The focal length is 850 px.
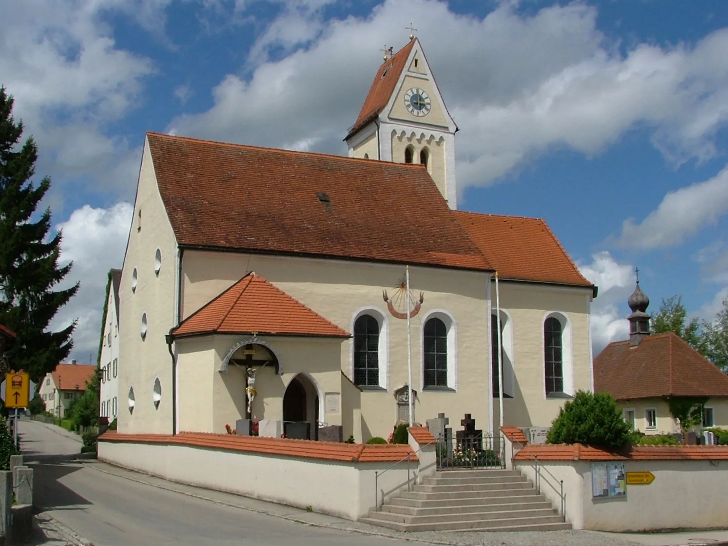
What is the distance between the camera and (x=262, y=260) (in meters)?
27.1

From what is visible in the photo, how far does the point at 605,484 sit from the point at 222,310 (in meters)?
12.0

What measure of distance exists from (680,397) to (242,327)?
26.6 meters

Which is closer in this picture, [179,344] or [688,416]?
[179,344]

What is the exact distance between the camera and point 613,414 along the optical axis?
1794 cm

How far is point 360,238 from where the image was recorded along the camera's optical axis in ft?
96.1

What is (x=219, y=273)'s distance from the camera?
87.2ft

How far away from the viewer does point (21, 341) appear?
113ft

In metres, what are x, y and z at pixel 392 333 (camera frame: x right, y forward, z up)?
(0.95, 28.77, -2.05)

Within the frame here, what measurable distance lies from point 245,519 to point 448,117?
28.4 metres

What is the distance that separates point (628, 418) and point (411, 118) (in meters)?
19.5

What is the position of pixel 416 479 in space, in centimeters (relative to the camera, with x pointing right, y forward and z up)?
(108, 1751, -424)

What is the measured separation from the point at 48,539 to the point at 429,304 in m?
17.8

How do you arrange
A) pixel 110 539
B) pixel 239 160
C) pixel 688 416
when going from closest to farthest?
pixel 110 539 < pixel 239 160 < pixel 688 416

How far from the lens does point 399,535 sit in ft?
49.8

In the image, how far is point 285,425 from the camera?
2426cm

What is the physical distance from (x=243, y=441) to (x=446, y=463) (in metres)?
4.95

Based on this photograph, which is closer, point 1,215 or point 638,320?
point 1,215

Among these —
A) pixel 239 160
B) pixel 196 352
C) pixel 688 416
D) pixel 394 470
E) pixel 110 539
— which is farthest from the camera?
pixel 688 416

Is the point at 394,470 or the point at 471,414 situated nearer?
the point at 394,470

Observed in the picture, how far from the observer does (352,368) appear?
27841 millimetres

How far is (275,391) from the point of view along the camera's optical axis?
23880mm

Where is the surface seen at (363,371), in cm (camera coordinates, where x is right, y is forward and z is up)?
(-1, 2831, -328)
